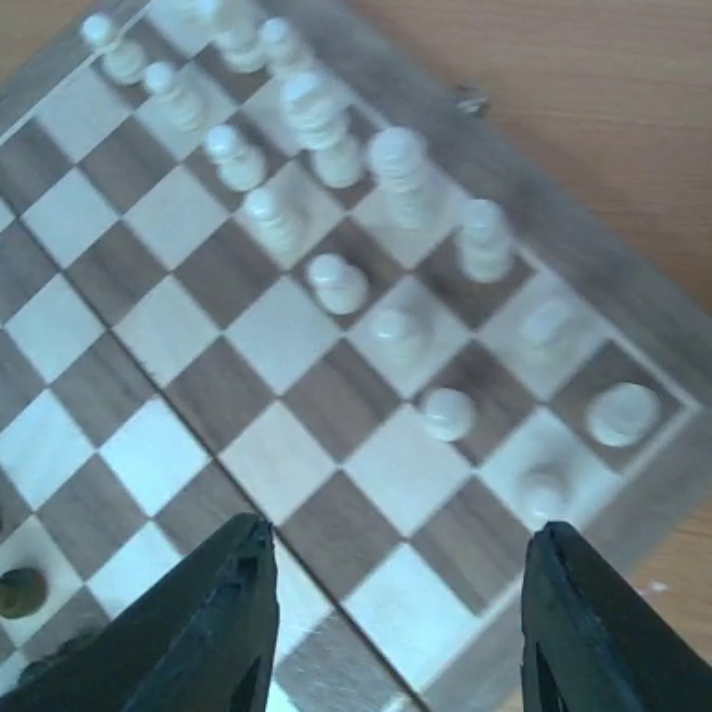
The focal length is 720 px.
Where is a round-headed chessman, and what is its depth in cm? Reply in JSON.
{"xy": [240, 161], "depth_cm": 24.4}
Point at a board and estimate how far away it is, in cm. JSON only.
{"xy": [138, 381], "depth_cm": 24.5}
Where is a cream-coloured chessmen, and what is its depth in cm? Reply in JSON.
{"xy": [337, 282], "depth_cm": 21.8}
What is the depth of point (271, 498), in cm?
22.8
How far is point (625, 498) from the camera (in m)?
0.21
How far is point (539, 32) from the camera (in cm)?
28.2
